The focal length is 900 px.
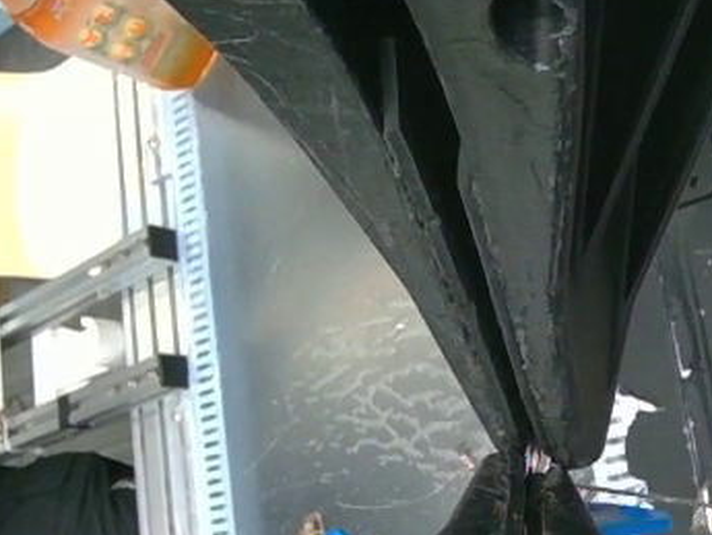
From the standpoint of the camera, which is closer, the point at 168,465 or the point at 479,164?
the point at 479,164

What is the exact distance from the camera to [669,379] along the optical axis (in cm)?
50.1

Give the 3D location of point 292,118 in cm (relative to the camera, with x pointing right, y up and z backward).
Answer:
(-0.7, 1.8, -11.4)

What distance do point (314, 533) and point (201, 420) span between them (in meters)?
0.164

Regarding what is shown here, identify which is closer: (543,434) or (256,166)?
(543,434)

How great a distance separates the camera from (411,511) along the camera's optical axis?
62.0 cm

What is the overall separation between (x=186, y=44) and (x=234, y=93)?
0.053 m

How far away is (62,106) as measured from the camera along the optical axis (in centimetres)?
173.1

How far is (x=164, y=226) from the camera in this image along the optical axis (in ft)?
2.827

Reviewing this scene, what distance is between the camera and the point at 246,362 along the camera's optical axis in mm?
761

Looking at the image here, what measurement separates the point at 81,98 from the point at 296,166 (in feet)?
3.419

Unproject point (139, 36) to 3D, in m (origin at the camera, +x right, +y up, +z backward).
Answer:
(-0.166, 0.182, -0.789)

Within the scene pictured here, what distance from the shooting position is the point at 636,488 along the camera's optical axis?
504 mm

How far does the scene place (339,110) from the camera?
0.109 m

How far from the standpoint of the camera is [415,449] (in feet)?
2.049

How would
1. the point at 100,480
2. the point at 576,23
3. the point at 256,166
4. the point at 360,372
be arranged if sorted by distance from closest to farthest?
the point at 576,23 → the point at 360,372 → the point at 256,166 → the point at 100,480

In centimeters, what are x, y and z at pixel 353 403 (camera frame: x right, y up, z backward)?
(0.0, -10.2, -67.3)

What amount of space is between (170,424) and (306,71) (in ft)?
2.452

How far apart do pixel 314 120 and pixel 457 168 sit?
0.018m

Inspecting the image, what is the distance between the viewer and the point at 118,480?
2.964ft

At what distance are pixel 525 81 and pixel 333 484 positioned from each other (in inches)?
23.91

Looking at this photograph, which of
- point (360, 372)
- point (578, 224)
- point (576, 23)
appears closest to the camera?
point (576, 23)

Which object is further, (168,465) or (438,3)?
(168,465)
